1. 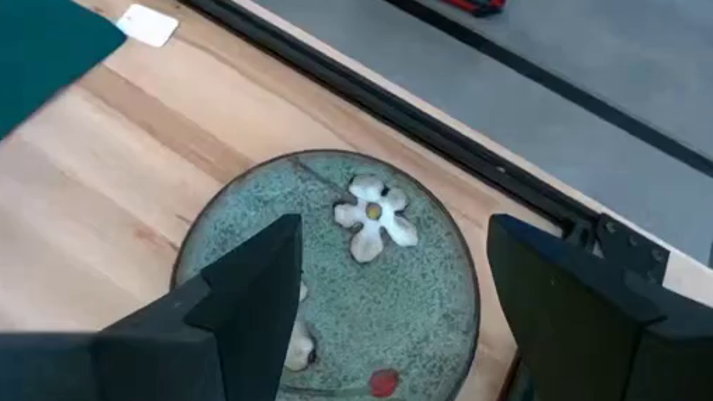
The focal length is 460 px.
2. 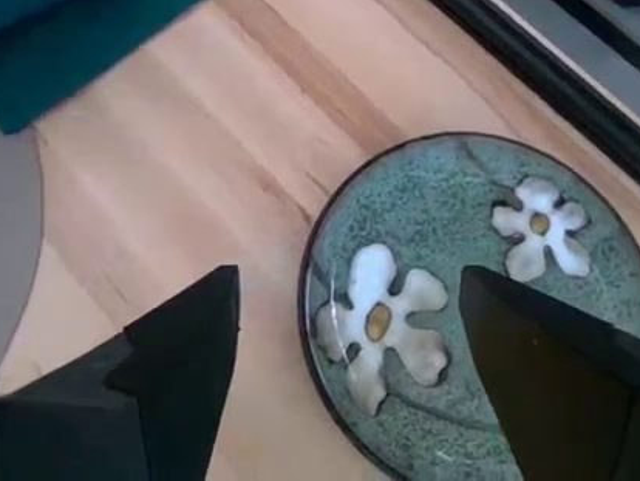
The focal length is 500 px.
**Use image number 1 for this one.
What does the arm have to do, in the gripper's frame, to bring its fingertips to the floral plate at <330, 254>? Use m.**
left: 0.030 m, down: 0.131 m and forward: 0.195 m

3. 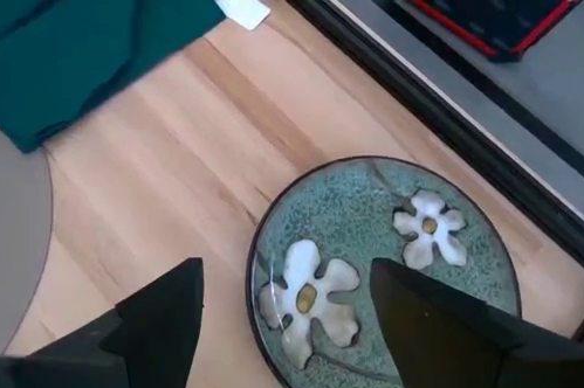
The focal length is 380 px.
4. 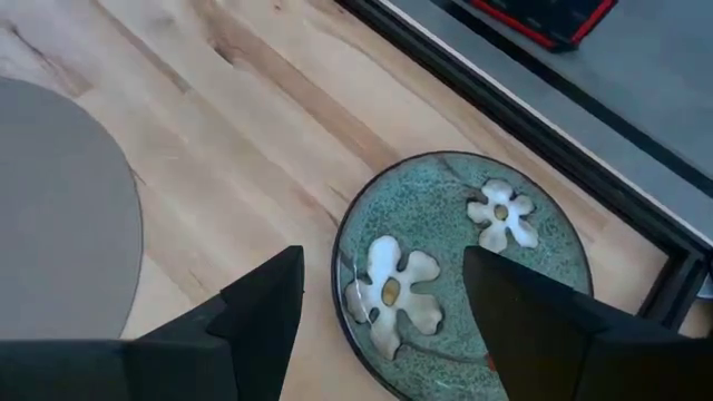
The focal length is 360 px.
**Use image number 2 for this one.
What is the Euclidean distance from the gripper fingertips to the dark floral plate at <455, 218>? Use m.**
0.221 m

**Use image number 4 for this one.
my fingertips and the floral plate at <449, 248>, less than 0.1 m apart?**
no

